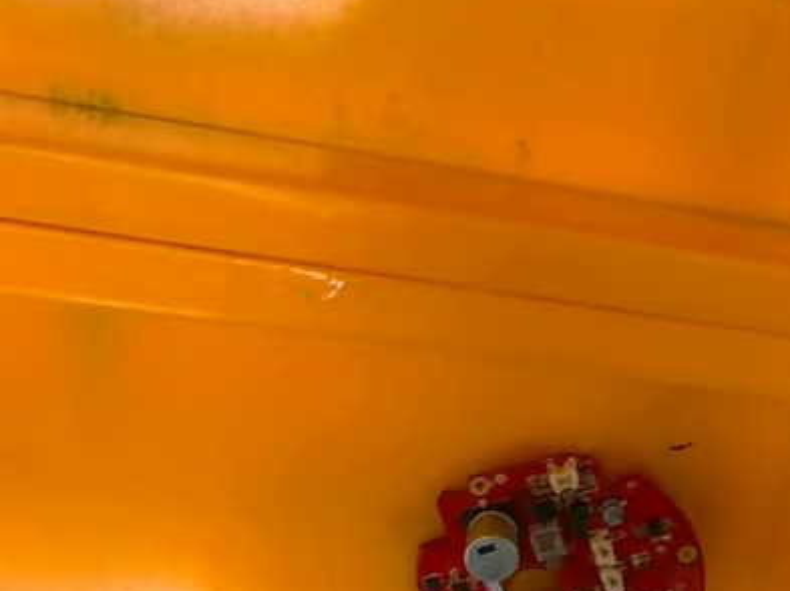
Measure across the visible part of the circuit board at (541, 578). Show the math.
True span ≈ 9.1 cm
Edges: (419, 589), (703, 565)
Apparent span = sqrt((703 - 419)^2 + (589 - 565)^2) = 285 px
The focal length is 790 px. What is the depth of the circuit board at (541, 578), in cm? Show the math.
Distance from the camera = focal length * true span / apparent span = 790 * 9.1 / 285 = 25.2 cm
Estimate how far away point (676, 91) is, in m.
0.23
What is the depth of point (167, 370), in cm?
23.1
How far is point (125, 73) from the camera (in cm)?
21.0
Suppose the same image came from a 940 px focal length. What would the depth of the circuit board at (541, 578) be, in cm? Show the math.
Distance from the camera = focal length * true span / apparent span = 940 * 9.1 / 285 = 30.0 cm
